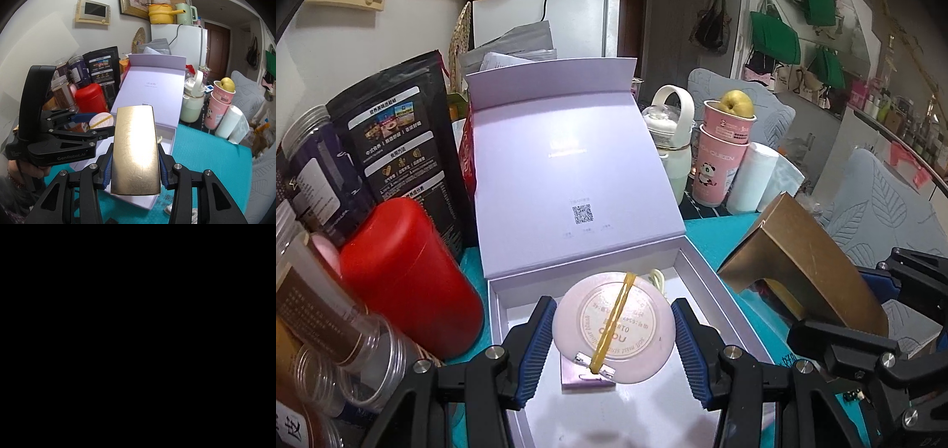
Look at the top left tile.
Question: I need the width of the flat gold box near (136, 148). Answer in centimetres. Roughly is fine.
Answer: 4 cm

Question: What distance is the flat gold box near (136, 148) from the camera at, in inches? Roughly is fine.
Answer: 4 in

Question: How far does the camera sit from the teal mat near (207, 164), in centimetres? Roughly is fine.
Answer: 24 cm

